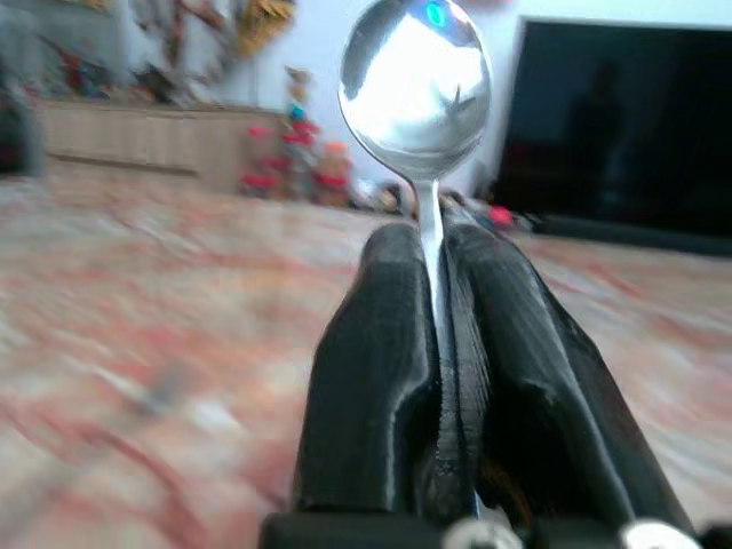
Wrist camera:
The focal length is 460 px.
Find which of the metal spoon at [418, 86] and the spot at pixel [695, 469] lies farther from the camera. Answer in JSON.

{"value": "spot at pixel [695, 469]"}

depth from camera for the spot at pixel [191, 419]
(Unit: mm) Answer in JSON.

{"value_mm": 307}

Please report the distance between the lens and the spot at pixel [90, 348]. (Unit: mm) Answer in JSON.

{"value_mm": 375}

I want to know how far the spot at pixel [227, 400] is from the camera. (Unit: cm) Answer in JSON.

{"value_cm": 32.9}

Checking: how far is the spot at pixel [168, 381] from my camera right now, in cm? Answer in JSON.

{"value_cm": 34.4}

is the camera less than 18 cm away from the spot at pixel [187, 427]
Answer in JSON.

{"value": false}

